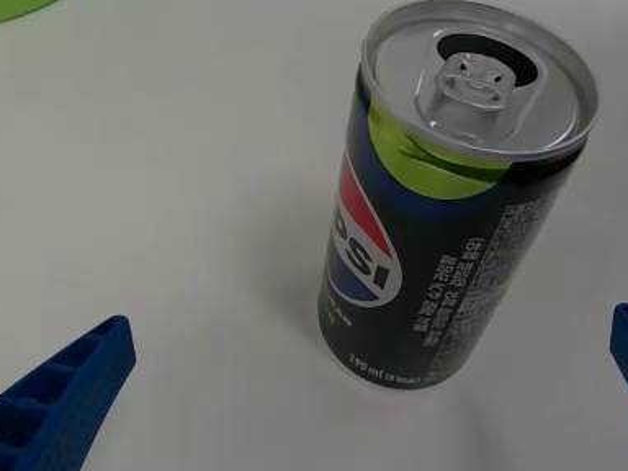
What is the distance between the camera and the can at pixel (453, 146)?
12.2 centimeters
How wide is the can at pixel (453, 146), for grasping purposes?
4.7 centimeters
